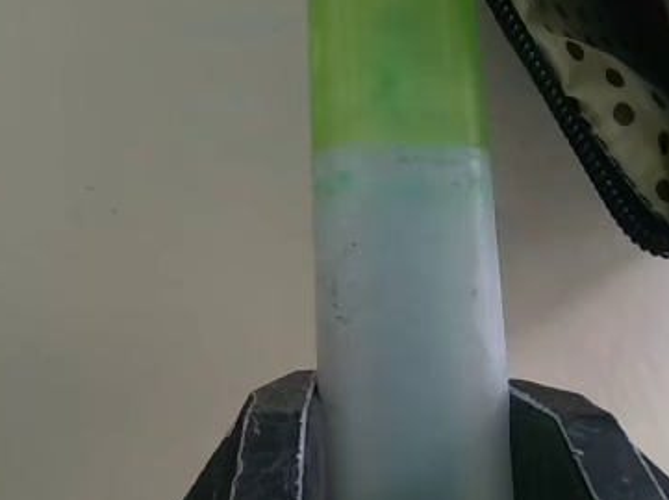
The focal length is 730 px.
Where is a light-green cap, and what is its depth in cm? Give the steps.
Position in the image: (397, 50)
Edge pixels: (310, 49), (479, 43)
Span in the image = √((479 - 310)² + (49 - 43)²) = 169 px
Physical span ≈ 2.2 cm
Depth = focal length · physical span / span in the image = 730 · 2.2 / 169 = 9.5 cm
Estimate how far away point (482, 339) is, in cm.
8.8
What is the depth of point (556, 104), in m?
0.138
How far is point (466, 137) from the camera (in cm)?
9.2
